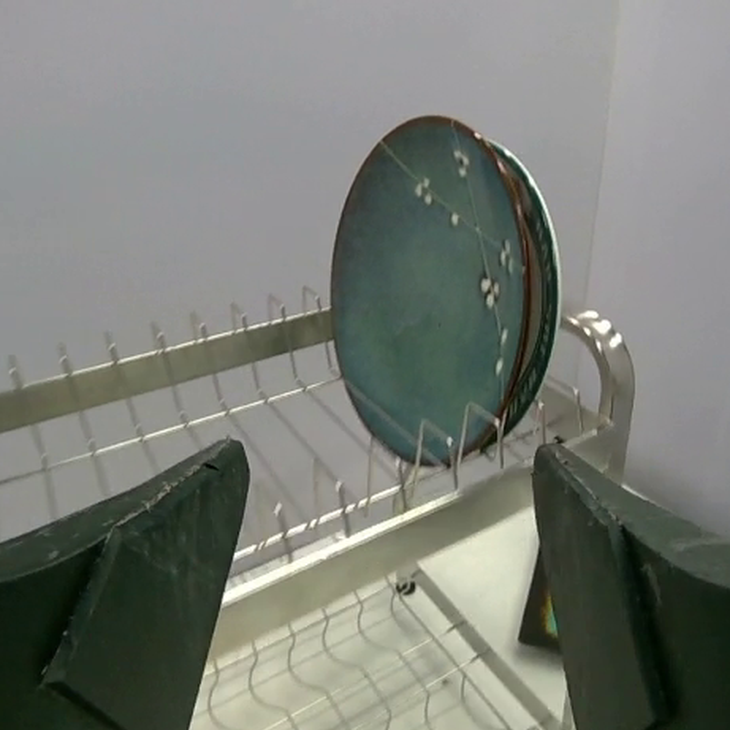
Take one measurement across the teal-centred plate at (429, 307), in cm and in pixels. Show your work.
True span ≈ 20.5 cm
Edge pixels: (429, 116), (429, 464)
Span in pixels = 464 − 116 = 348 px
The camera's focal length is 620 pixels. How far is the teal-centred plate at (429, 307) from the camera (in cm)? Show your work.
Distance = focal length × true span ÷ span in pixels = 620 × 20.5 ÷ 348 = 36.5 cm
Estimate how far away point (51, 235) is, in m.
0.50
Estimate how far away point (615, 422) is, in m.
0.35
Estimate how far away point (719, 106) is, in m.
0.66
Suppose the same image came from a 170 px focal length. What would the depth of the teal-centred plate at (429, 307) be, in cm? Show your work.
Distance = focal length × true span ÷ span in pixels = 170 × 20.5 ÷ 348 = 10.0 cm
